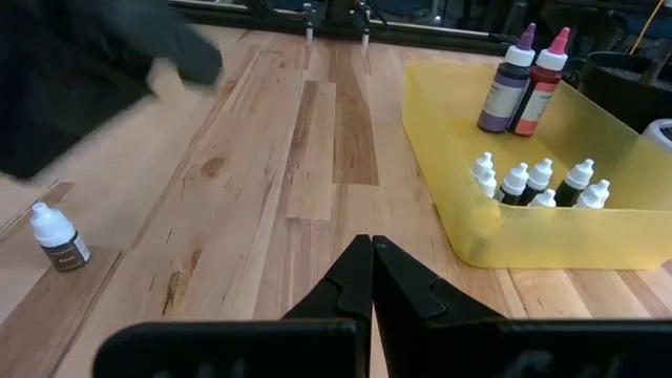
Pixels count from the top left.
Input: Would swinging the camera right bring the bottle near column 57, row 235 closer to the middle of the image?
(a) no
(b) yes
Output: a
Input: If y coordinates were measured upward from the bottom edge of the photo, which of the bottle near column 57, row 235 or the purple cap near column 523, row 45 would have the larger y?
(a) the bottle
(b) the purple cap
Output: b
Input: Which would survive longer if the image were gradually cropped from the left: the bottle near column 57, row 235 or the purple cap near column 523, row 45?
(a) the purple cap
(b) the bottle
Output: a
Input: If one sentence says the purple cap near column 523, row 45 is not left of centre and another says the purple cap near column 523, row 45 is not right of centre, which sentence is correct, the first or the second?
(a) the second
(b) the first
Output: b
